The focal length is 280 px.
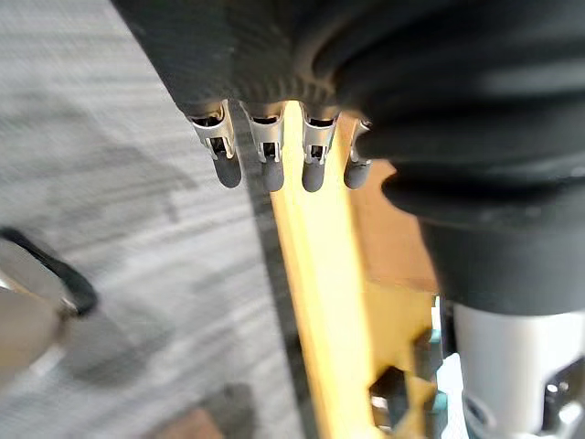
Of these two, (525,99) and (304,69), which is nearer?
(525,99)

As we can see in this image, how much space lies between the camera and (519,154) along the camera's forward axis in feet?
0.138

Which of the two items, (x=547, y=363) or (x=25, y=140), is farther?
(x=25, y=140)

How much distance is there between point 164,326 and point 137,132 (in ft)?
1.202

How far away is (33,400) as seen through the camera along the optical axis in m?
0.421

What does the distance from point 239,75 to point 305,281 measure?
17.86 inches

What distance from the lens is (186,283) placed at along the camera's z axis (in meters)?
0.560

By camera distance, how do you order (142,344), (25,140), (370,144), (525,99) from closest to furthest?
(525,99)
(370,144)
(25,140)
(142,344)

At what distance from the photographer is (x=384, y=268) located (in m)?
0.554

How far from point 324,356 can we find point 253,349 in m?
0.211

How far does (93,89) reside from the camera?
0.455 m

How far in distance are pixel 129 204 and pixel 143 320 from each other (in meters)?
0.215

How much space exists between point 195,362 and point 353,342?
330 mm

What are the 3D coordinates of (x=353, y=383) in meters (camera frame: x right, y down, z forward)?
(0.108, 0.319, 0.573)

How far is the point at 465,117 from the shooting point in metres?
0.045

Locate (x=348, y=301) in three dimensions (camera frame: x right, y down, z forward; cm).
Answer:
(9.6, 14.6, 55.5)

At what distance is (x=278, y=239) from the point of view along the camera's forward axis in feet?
2.286

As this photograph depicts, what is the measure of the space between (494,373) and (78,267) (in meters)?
0.565

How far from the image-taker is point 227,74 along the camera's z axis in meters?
0.077

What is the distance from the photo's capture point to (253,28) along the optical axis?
0.190 feet

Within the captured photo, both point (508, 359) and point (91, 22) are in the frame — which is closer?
point (508, 359)

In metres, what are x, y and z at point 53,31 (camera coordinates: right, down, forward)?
(-0.383, -0.305, 0.421)

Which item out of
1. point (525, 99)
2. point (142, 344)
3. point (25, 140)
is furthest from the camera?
point (142, 344)
